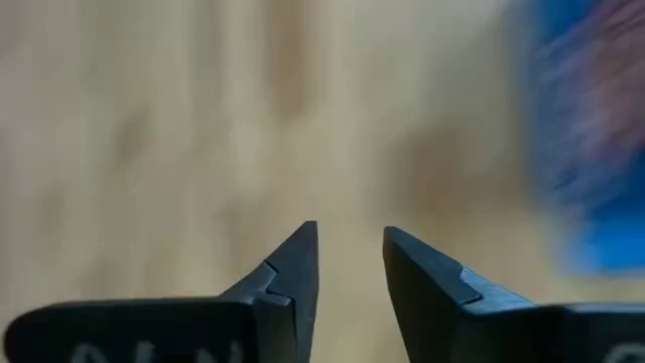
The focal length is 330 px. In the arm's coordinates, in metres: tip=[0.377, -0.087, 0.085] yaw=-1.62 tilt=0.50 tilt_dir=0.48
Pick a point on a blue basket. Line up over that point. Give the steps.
Blue basket: at (590, 151)
Going straight down, the gripper lands at: (388, 222)
Error right in the image ≈ 0.103 m
Error up in the image ≈ 0.037 m
Image right, in the arm's axes = (cos(yaw), sin(yaw)) = (cos(-1.62), sin(-1.62)) = (-0.049, -0.999)
Image up, in the arm's axes = (-sin(yaw), cos(yaw)) = (0.999, -0.049)
Move = error right × image right + error up × image up = 0.103 × (-0.049, -0.999) + 0.037 × (0.999, -0.049) = (0.032, -0.105) m
Goal = tip + move = (0.377, -0.087) + (0.032, -0.105) = (0.409, -0.192) m
Distance to move = √(0.032² + (-0.105)²) = 0.110 m
Lined up to begin with (within 0.02 m)? 0.110 ≥ 0.02, so no
